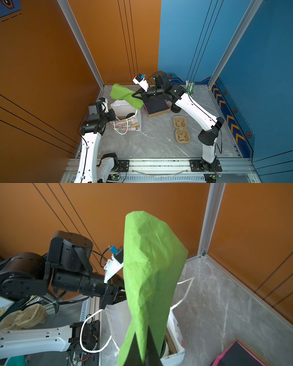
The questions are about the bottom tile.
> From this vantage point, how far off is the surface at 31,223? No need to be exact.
40 cm.
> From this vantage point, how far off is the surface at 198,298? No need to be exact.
51 cm.
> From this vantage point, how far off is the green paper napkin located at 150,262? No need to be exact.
9 cm.
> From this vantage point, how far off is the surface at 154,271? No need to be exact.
9 cm.
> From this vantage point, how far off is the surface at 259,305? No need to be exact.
43 cm.
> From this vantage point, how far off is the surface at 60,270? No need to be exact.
22 cm.
